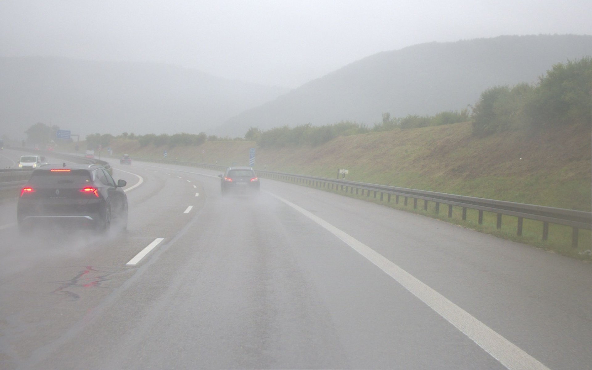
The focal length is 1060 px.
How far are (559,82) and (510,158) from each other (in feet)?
14.0

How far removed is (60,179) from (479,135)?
47720 mm

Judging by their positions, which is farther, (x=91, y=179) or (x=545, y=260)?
(x=91, y=179)

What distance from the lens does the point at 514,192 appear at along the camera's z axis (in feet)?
132

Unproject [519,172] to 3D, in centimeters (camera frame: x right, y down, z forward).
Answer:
(932, -35, 4375)

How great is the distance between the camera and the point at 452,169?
5656 centimetres

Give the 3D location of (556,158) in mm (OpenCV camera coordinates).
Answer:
(10416, -910, 41894)

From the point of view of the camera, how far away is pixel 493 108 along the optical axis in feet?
203

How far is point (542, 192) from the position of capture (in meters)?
36.9

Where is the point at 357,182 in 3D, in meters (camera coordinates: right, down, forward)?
(3.69, 0.06, 61.39)

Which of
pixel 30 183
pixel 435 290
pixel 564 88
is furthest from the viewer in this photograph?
pixel 564 88

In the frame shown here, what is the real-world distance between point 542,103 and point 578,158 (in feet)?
39.3

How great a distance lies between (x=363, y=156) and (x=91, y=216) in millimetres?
42314

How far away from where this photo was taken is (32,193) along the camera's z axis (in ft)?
65.5

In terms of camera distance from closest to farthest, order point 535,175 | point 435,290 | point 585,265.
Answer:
point 435,290 < point 585,265 < point 535,175

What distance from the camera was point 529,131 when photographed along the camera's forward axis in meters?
53.7

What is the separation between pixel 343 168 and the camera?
201 ft

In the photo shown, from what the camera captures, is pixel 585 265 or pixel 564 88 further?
pixel 564 88

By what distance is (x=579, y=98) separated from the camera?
4417cm

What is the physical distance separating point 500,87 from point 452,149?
5.95 meters

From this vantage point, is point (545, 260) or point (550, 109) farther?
point (550, 109)

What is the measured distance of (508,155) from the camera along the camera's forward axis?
51.0 m

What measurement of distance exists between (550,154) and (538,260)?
2823cm
